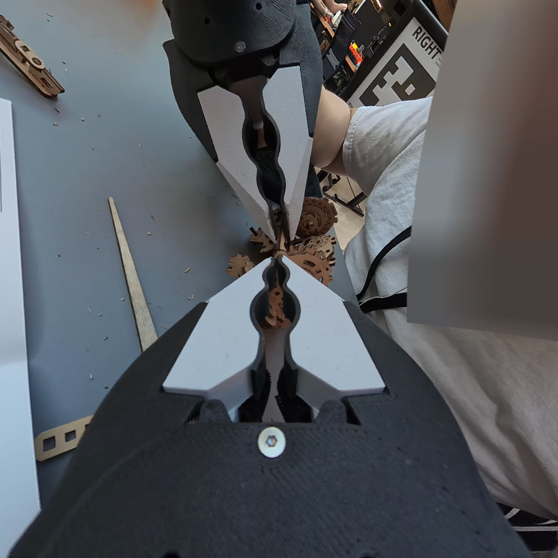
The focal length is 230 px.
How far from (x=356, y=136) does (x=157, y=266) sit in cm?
34.5

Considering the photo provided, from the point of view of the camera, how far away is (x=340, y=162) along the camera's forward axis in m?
0.389

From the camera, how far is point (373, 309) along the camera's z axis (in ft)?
0.950

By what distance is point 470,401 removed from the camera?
191mm

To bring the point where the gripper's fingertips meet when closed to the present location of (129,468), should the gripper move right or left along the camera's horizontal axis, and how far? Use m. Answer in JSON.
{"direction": "left", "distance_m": 0.029}

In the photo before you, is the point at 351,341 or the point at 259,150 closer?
the point at 351,341

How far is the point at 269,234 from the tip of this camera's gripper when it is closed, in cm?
1.9

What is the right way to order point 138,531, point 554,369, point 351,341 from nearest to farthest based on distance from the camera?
point 138,531, point 351,341, point 554,369

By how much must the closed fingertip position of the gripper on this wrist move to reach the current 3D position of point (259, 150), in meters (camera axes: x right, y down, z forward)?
(-0.022, -0.128, 0.108)

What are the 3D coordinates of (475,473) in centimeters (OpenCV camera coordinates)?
(4.1, 4.0, 4.9)

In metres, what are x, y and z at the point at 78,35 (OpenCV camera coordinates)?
(-0.166, -0.200, 0.193)

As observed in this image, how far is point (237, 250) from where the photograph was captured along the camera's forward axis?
0.207m

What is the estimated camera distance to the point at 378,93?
69.6 centimetres

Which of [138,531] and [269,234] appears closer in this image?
[138,531]

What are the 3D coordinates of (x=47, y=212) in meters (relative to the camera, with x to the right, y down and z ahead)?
(-0.124, -0.035, 0.125)

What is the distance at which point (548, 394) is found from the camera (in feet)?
0.520

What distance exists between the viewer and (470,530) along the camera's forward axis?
39 millimetres

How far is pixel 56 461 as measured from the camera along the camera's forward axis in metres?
0.091

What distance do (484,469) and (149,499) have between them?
27.2 centimetres

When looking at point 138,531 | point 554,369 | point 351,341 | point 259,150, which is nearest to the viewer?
point 138,531

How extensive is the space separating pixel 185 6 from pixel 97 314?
178 mm

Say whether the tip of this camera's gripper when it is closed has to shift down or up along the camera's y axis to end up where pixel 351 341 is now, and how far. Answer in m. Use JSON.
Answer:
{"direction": "down", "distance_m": 0.035}

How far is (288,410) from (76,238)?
169 mm

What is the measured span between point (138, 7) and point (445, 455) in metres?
0.463

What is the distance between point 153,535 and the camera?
3.9 centimetres

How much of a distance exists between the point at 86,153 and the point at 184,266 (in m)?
0.096
